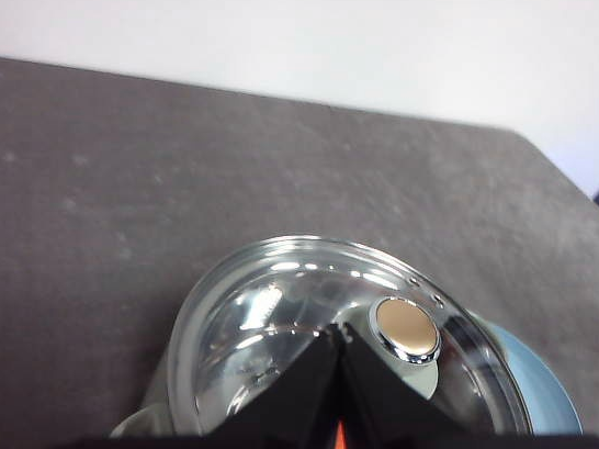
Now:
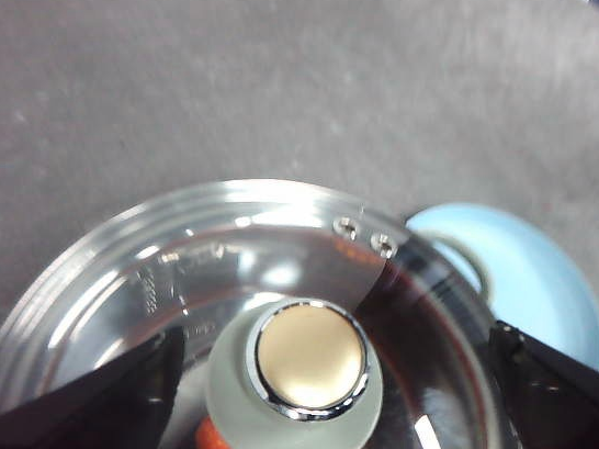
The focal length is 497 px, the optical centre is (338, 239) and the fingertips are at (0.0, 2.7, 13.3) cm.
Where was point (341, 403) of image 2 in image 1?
[428, 356]
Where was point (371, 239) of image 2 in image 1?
[430, 294]
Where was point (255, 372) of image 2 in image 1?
[375, 327]
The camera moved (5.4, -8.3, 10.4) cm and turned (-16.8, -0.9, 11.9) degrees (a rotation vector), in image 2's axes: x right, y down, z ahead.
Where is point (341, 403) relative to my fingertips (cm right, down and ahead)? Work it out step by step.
Match in image 1: (428, 356)
Lens distortion: small
Without the rotation = (428, 356) rotated by (16.8, 0.9, -11.9) degrees = (441, 188)
Disparity in y = 188 − 403 = -215 px
Pixels from centre = 188 − 239 = -51 px
Depth = (focal length × move down − pixels from centre × move ahead) ÷ disparity = (497 × (-8.3) − (-51) × 10.4) ÷ (-215) = (-4125.1 − (-530.4)) ÷ (-215) = -3594.7 ÷ (-215) = 16.7 cm
Right of the camera = (x − centre x) × depth ÷ focal length = (341 − 338) × 16.7 ÷ 497 = 0.1 cm
Down from the camera = (y − centre y) × depth ÷ focal length = (403 − 239) × 16.7 ÷ 497 = 5.5 cm
From the fingertips = (right, down, depth) − fingertips = (0.1, 5.5, 16.7) − (0.0, 2.7, 13.3) = (0.1, 2.8, 3.4) cm
Between the fingers? no
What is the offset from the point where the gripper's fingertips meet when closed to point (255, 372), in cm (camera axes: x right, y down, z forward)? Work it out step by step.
Match in image 1: (375, 327)
Lens distortion: small
Without the rotation = (375, 327) rotated by (16.8, 0.9, -11.9) degrees = (385, 171)
Disparity in y = 171 − 372 = -201 px
Pixels from centre = 171 − 239 = -68 px
Depth = (focal length × move down − pixels from centre × move ahead) ÷ disparity = (497 × (-8.3) − (-68) × 10.4) ÷ (-201) = (-4125.1 − (-707.2)) ÷ (-201) = -3417.9 ÷ (-201) = 17.0 cm
Right of the camera = (x − centre x) × depth ÷ focal length = (255 − 338) × 17.0 ÷ 497 = -2.8 cm
Down from the camera = (y − centre y) × depth ÷ focal length = (372 − 239) × 17.0 ÷ 497 = 4.5 cm
From the fingertips = (right, down, depth) − fingertips = (-2.8, 4.5, 17.0) − (0.0, 2.7, 13.3) = (-2.8, 1.8, 3.7) cm
Between the fingers? no
